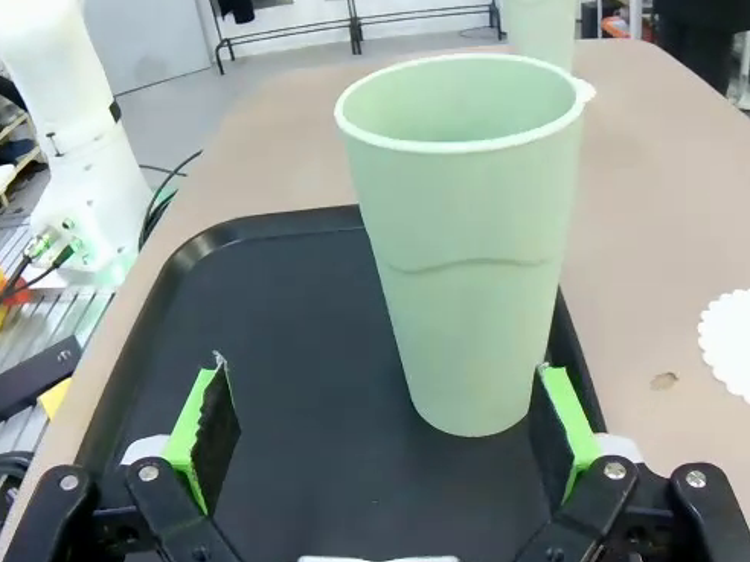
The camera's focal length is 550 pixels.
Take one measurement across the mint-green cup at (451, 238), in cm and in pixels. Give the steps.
Physical span ≈ 7.2 cm
Edge pixels: (365, 223), (561, 259)
Apparent span = √((561 - 365)² + (259 - 223)²) = 199 px
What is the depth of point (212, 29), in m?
3.768
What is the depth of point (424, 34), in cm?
387.2
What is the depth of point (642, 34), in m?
2.492
